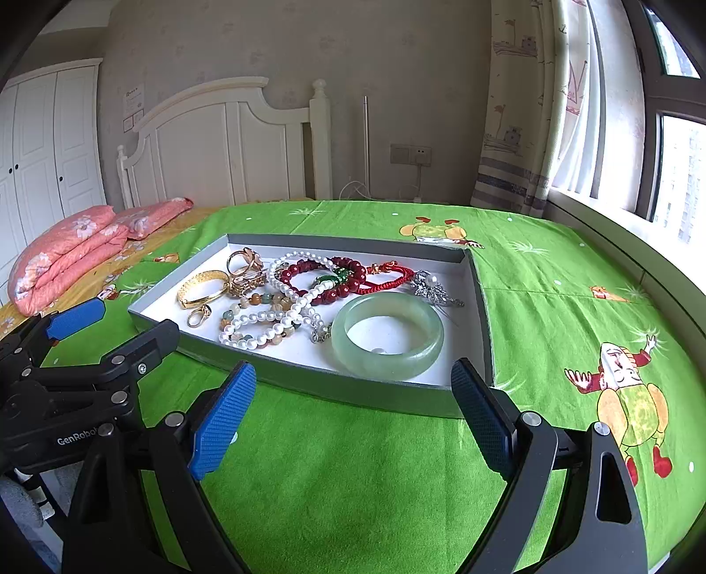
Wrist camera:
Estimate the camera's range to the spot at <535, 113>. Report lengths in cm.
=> 54.9
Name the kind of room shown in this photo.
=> It is a bedroom.
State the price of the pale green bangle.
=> I can't tell the bangle's price from the photo.
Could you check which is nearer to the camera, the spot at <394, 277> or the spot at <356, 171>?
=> spot at <394, 277>
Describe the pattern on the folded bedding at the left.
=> Pale floral print
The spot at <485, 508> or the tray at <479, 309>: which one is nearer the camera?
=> spot at <485, 508>
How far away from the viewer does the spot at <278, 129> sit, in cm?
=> 103.8
